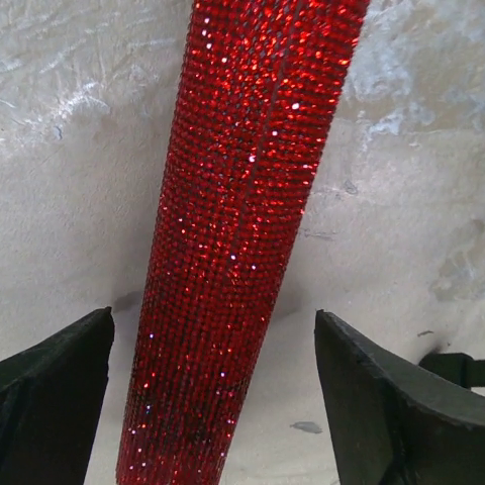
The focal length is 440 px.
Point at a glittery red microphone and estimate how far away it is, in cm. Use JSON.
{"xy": [270, 47], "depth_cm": 8.6}
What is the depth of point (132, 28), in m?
0.119
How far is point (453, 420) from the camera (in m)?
0.059
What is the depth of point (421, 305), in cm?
16.6
